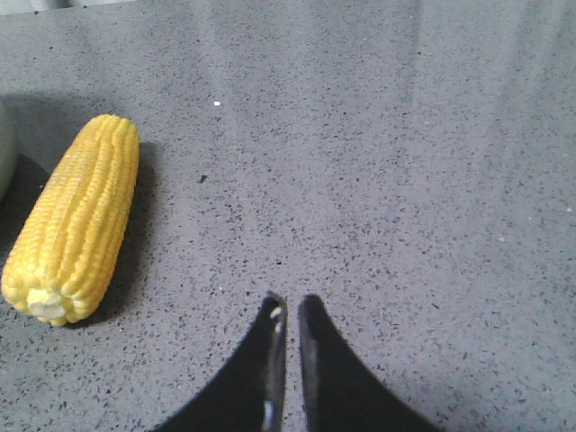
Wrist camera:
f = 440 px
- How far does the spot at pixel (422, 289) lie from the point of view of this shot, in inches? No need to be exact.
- about 9 in
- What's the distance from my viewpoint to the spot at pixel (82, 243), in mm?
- about 225 mm
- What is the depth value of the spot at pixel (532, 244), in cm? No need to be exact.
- about 25 cm
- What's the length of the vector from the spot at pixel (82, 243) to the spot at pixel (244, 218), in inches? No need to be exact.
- about 4 in
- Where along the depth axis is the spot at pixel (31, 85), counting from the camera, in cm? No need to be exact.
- about 42 cm
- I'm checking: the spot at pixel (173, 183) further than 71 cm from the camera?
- no
